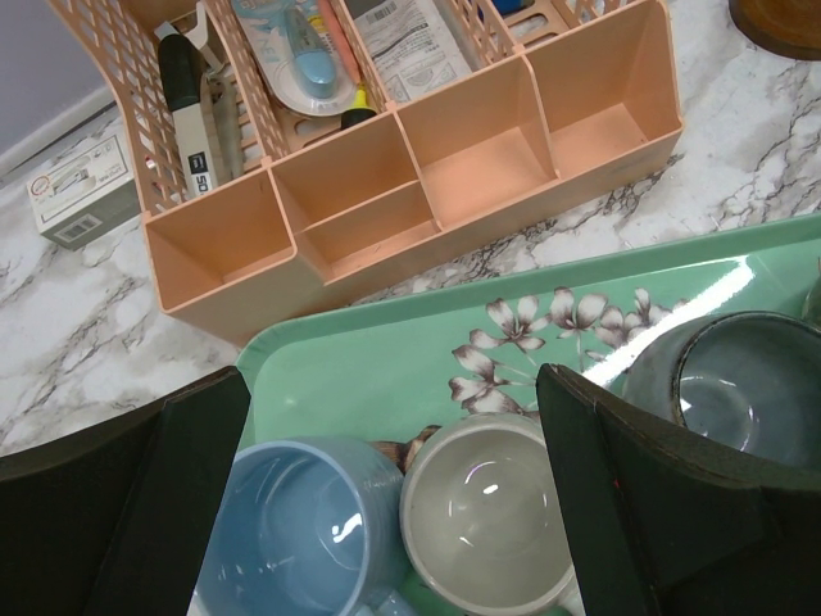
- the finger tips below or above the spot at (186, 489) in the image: above
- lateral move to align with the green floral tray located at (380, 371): 1.5 centimetres to the left
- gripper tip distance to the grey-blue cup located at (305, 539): 20.6 centimetres
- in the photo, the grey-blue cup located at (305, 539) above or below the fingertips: below
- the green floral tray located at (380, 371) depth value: 33.0 centimetres
